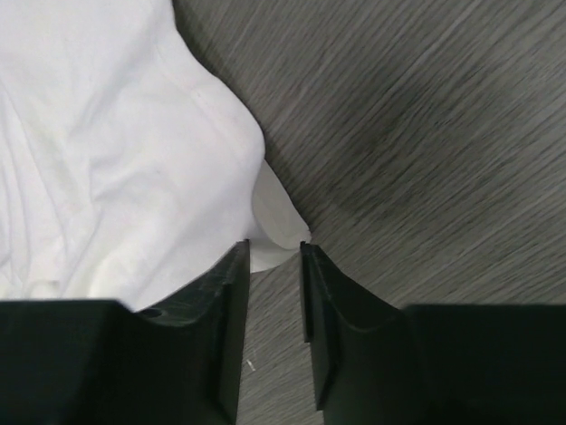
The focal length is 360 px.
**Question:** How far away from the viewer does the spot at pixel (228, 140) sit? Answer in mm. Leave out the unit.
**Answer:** 181

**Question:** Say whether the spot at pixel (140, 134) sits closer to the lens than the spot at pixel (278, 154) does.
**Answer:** no

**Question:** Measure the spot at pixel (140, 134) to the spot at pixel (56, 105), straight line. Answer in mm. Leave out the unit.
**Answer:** 75

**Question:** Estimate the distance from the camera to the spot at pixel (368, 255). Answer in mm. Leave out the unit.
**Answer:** 168

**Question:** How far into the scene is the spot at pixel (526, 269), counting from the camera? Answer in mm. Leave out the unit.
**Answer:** 140

